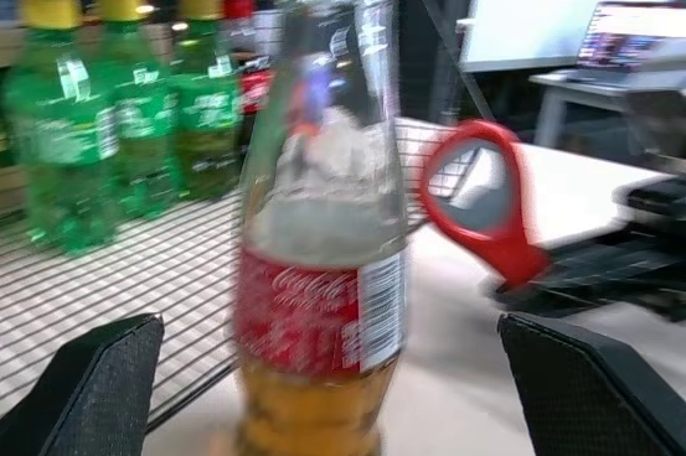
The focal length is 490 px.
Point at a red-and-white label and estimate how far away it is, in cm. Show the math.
Location: (309, 321)
Edge pixels: (235, 310), (403, 316)
Apparent span = √((403 − 235)² + (316 − 310)²) = 168 px
Real span ≈ 5.0 cm
Distance = focal length × real span / apparent span = 490 × 5.0 / 168 = 14.6 cm
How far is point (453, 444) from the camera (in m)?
0.204
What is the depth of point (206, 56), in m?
0.376
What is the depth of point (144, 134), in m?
0.360
